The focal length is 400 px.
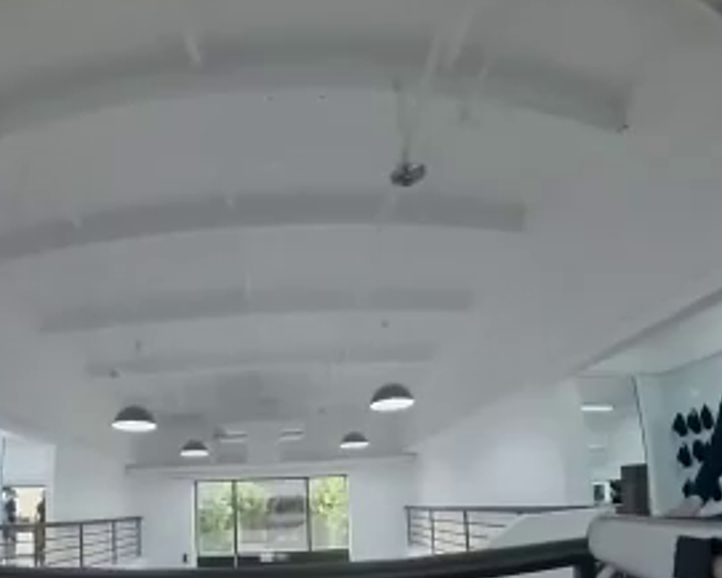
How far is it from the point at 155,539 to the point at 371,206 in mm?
6380

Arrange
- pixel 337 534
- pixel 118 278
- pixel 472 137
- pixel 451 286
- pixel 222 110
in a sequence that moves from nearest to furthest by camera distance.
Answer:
pixel 222 110, pixel 472 137, pixel 118 278, pixel 451 286, pixel 337 534

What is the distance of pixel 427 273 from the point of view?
465.7cm

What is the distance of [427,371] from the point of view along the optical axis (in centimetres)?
626.6

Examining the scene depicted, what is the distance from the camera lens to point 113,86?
225.7 centimetres

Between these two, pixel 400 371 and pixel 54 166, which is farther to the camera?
pixel 400 371

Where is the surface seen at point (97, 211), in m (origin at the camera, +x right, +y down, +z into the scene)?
(-2.213, -0.813, 3.199)

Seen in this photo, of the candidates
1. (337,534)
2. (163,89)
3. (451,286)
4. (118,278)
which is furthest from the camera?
(337,534)

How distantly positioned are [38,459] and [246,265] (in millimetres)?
4235

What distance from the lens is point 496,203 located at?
12.578 feet

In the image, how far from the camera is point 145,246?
3689mm

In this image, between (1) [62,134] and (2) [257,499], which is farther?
(2) [257,499]

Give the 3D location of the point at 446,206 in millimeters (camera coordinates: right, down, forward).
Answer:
(762, -755, 3841)

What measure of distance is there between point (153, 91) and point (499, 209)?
297.6cm

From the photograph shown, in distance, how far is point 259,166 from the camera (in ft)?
10.583

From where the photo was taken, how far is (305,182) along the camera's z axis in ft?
11.331

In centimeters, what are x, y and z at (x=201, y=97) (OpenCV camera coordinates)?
(-96.5, -129.7, 256.6)

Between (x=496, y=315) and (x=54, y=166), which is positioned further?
(x=496, y=315)

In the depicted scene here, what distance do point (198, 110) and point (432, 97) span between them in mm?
1509

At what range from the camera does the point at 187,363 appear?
16.708 feet

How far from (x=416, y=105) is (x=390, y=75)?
0.263 m

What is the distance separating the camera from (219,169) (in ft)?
10.393

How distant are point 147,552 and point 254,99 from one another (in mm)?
6970
